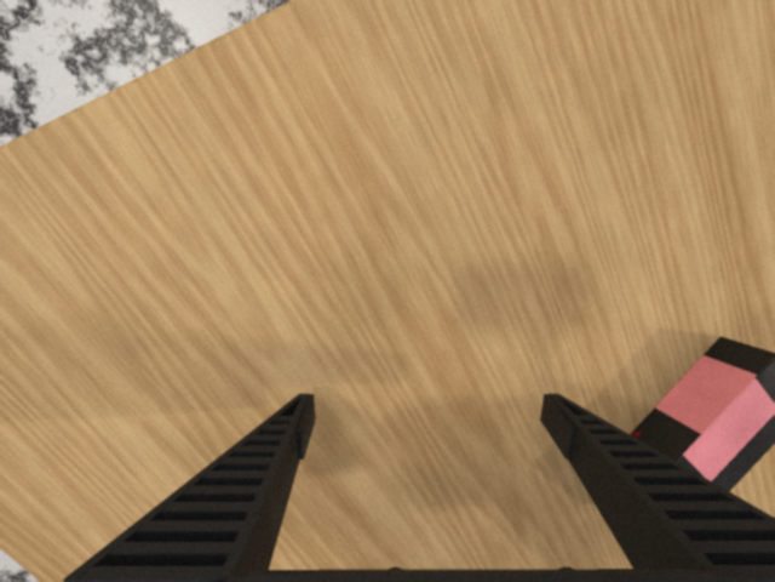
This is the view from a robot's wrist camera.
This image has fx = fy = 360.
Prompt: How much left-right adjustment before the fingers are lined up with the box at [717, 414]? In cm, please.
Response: 15.8 centimetres to the right.

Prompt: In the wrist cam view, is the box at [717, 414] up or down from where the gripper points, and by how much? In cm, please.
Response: 2.2 centimetres down.

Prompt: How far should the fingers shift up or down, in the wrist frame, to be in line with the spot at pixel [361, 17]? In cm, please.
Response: 15.9 centimetres up.

